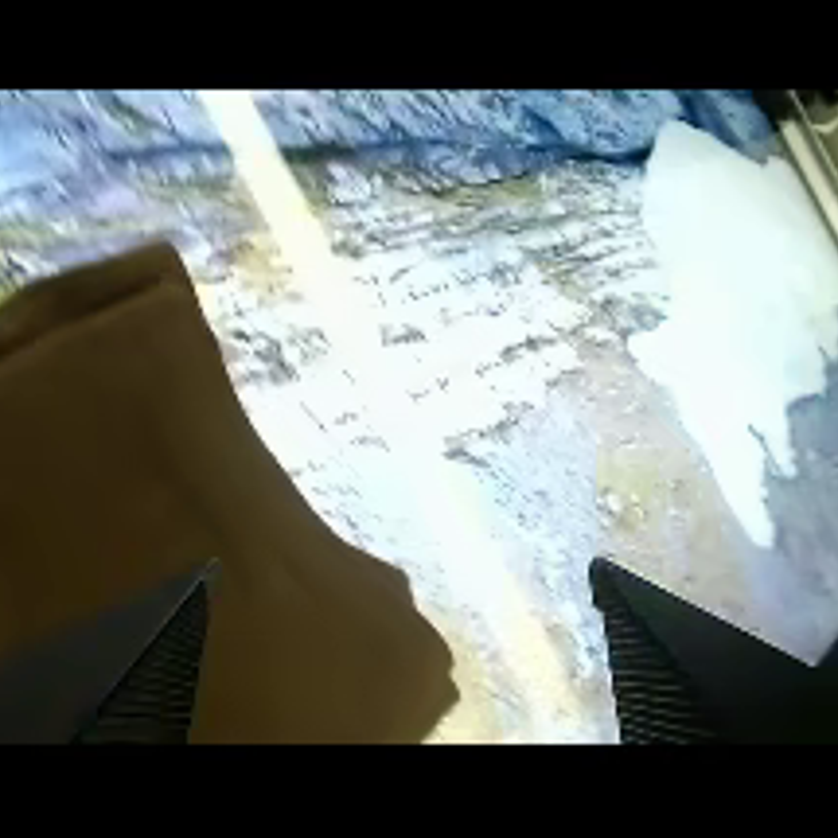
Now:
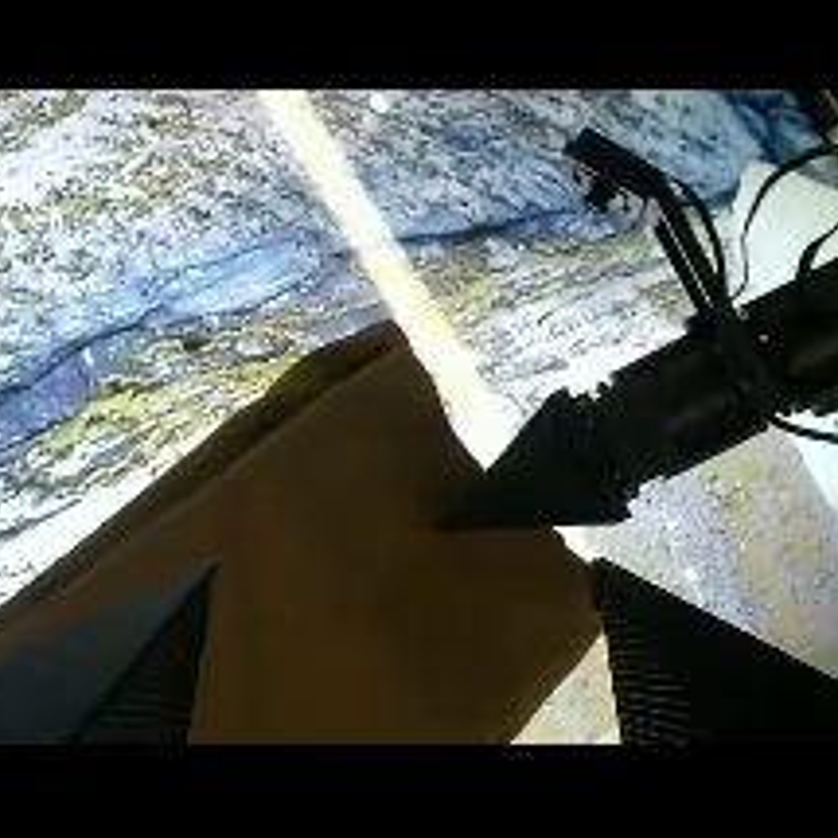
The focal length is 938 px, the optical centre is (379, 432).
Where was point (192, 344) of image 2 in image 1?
out of view
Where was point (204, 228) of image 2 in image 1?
out of view
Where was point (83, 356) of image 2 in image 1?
out of view
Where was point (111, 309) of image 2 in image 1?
out of view
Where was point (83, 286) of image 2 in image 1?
out of view
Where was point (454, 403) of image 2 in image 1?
[261, 375]
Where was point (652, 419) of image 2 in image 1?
moved
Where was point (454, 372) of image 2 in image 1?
[266, 332]
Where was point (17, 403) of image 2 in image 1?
out of view
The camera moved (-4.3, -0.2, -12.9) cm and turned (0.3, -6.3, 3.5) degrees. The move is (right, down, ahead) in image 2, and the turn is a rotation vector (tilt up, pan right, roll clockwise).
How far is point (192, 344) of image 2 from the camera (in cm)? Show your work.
In image 1: out of view, so can't triangulate
Depth ≈ 41.4 cm
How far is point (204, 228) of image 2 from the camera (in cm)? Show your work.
In image 1: out of view, so can't triangulate
Depth ≈ 44.1 cm
